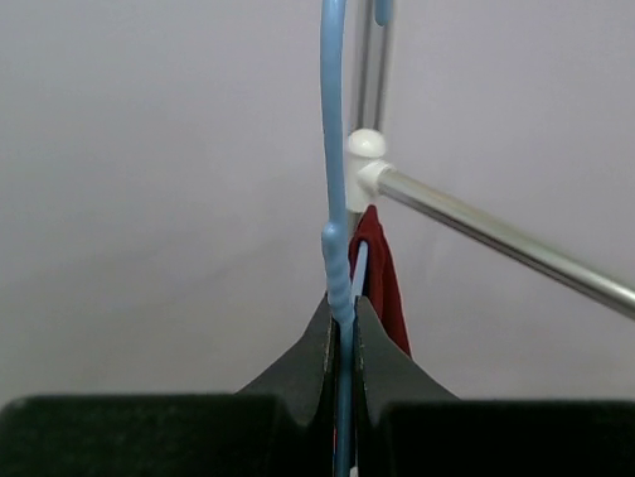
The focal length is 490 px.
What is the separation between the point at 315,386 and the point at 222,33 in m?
0.422

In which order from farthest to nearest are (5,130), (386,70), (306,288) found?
(306,288) → (386,70) → (5,130)

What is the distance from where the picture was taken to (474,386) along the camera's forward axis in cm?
65.9

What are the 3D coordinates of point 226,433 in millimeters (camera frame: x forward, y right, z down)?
(33, -6, 13)

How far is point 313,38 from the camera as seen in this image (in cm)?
52.5

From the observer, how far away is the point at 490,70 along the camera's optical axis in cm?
48.8

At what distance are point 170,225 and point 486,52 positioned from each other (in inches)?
13.91

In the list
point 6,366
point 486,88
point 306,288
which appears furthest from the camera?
point 306,288

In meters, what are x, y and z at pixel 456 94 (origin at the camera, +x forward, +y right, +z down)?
(0.522, 0.150, -0.155)

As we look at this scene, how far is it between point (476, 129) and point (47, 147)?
1.313ft

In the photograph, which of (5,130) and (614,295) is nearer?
(614,295)

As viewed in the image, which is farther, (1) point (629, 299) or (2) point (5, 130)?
(2) point (5, 130)

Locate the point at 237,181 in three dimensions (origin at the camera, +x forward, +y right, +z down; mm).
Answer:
(516, -82, -59)

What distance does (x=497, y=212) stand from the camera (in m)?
0.541

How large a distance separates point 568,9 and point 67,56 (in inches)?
16.08

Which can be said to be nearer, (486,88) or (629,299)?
(629,299)

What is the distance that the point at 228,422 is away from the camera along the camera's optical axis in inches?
1.33

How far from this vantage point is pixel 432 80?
535mm

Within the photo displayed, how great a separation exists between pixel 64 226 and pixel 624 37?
19.08 inches

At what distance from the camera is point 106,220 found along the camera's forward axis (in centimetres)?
42.1

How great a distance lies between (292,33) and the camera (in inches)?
19.68

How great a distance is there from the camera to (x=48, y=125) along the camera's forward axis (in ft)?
1.190

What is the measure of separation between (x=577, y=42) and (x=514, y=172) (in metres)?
0.137
